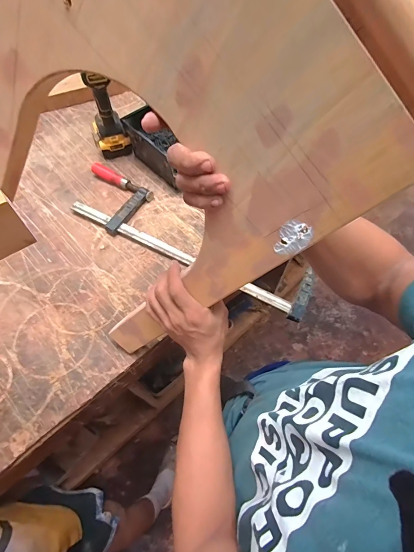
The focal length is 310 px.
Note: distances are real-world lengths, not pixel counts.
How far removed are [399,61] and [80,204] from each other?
0.688 metres

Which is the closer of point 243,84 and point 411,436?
point 411,436

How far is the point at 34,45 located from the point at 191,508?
1.728 feet

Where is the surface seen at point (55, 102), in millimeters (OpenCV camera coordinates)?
(-448, -515, 933)

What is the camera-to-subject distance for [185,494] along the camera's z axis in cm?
36.4

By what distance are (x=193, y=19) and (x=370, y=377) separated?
1.051ft

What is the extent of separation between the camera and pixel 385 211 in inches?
71.07

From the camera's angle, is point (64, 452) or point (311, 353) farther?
point (311, 353)

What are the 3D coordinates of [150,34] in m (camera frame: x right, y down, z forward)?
(-0.047, -0.200, 0.262)

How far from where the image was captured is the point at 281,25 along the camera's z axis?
0.733 feet

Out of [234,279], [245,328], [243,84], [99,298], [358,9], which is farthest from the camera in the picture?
[245,328]

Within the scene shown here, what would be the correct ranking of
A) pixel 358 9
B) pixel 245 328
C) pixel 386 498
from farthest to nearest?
pixel 245 328 → pixel 358 9 → pixel 386 498

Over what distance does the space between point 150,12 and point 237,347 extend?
4.104ft

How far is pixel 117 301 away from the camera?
643mm

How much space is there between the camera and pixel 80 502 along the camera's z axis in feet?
2.235

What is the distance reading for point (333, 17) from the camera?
0.690 feet

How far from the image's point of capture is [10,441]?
0.516 meters

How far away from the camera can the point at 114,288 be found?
2.153 feet

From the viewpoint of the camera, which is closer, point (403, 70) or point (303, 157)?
point (403, 70)

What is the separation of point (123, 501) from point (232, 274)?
117.3 cm

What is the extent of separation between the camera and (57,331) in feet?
1.993

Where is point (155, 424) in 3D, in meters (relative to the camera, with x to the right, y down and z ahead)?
(-0.214, 0.617, 1.253)

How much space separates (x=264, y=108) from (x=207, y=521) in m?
0.434
